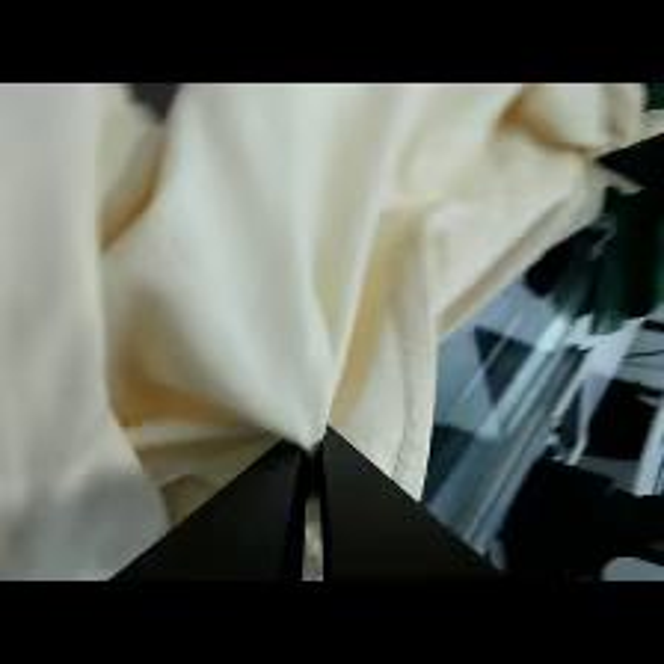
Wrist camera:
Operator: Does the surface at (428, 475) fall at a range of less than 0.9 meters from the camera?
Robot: yes
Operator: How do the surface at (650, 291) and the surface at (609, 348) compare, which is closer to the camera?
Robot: the surface at (650, 291)
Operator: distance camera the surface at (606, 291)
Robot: 0.701 meters
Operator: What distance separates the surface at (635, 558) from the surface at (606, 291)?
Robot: 0.257 meters
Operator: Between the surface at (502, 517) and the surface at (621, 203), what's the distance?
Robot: 0.293 meters
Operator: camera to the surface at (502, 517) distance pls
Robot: 0.626 meters
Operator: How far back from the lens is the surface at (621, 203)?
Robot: 0.618 meters
